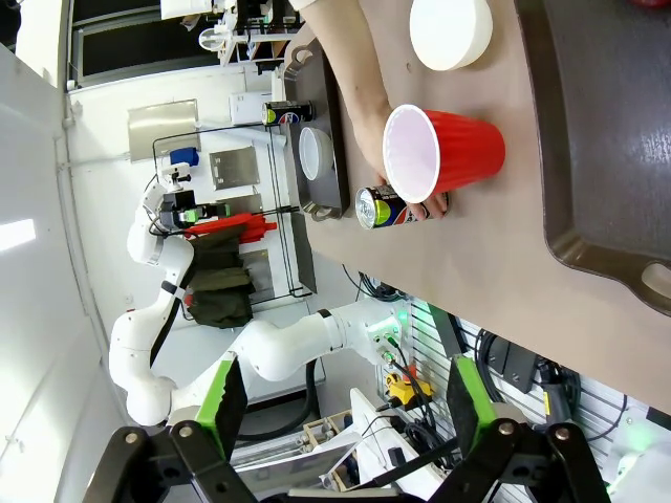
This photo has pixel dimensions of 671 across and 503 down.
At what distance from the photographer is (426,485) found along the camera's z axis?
2.908 ft

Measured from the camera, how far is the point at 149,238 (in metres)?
0.819

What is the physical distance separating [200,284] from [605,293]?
4252mm

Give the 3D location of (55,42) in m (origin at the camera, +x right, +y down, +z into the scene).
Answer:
(-3.069, -2.367, 2.808)

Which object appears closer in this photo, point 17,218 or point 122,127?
point 17,218

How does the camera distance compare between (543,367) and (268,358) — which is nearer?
(543,367)

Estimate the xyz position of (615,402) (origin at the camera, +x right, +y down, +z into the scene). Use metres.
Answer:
(0.391, 0.201, 0.403)

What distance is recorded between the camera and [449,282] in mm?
519

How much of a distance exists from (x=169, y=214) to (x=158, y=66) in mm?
3819

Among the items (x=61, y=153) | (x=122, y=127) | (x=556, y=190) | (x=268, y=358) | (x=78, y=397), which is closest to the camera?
(x=556, y=190)

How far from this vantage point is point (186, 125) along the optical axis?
3800mm

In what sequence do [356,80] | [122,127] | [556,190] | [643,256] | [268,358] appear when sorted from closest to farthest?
[643,256] → [556,190] → [356,80] → [268,358] → [122,127]

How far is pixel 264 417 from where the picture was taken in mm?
4739

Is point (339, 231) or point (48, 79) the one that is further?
point (48, 79)

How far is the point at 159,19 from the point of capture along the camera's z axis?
340.8 centimetres

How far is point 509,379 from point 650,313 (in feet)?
1.332

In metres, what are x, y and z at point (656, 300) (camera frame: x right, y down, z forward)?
(0.240, 0.030, 0.211)

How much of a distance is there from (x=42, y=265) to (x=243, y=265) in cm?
231.7

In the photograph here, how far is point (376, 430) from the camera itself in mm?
1069

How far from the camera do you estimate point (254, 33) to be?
8.270 ft

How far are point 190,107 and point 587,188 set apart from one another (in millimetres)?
4261

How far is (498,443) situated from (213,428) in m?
0.087

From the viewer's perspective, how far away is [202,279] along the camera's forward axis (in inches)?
164.27
